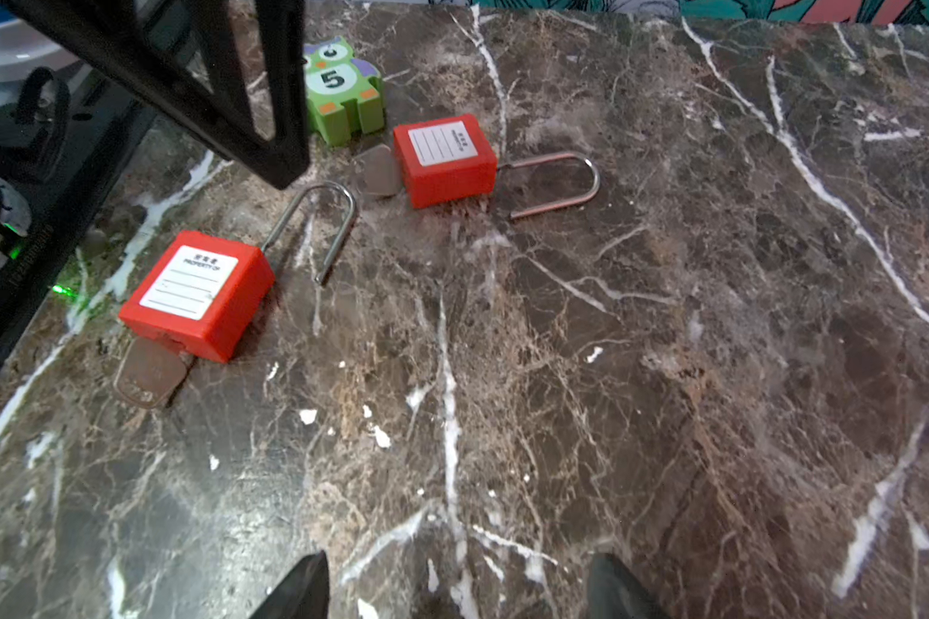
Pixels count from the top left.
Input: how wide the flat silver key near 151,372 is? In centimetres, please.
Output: 3 centimetres
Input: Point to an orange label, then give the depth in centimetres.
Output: This photo doesn't show any orange label.
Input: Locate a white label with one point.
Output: 188,280
